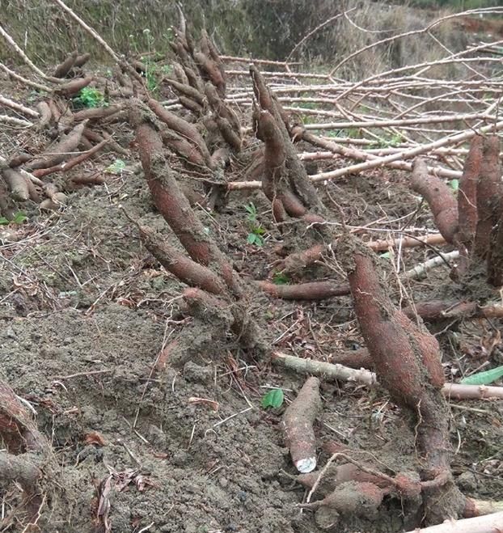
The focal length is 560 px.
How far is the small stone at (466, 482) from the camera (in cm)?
147.2
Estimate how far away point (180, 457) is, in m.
1.444
